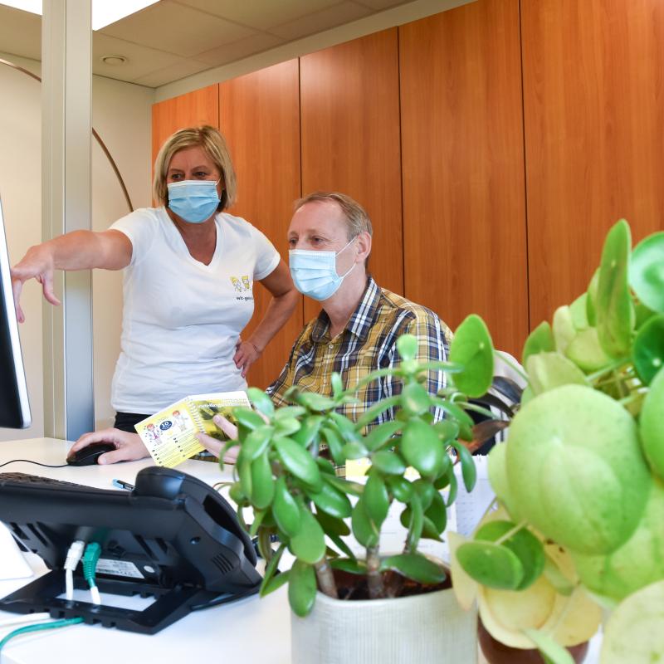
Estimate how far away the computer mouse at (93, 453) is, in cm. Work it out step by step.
Opposite edges: (68, 465), (113, 444)
Real size ≈ 11.4 cm
Size in the image = sqrt((113 - 68)^2 + (465 - 444)^2) = 50 px
Focal length ≈ 710 px
Depth = focal length * real size / size in the image = 710 * 11.4 / 50 = 161.9 cm
